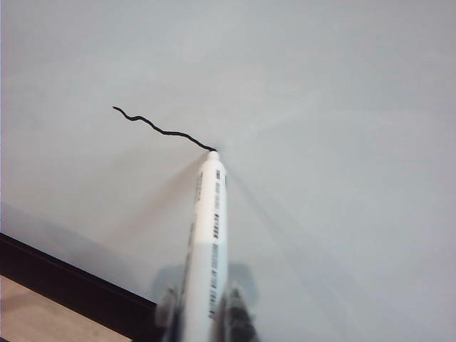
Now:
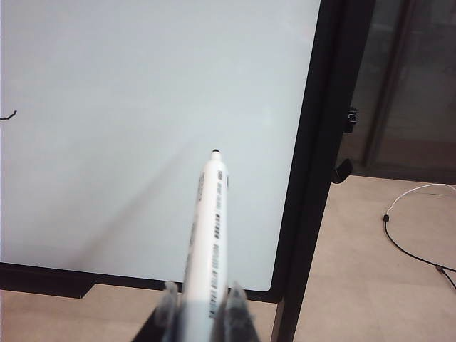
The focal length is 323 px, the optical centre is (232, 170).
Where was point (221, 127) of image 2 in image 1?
out of view
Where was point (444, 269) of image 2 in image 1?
out of view
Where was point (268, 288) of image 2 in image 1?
out of view
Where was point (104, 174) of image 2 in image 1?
[421, 272]
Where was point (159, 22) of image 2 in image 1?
out of view
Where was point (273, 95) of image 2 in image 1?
out of view
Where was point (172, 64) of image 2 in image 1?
out of view
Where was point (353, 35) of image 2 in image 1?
out of view
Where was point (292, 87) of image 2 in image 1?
out of view
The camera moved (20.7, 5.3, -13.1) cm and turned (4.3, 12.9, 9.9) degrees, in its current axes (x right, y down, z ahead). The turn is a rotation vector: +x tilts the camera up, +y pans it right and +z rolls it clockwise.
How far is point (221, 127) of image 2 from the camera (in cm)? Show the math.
In image 1: out of view, so can't triangulate
Depth ≈ 29.9 cm
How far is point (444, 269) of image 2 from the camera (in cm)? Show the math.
In image 1: out of view, so can't triangulate
Depth ≈ 143.3 cm
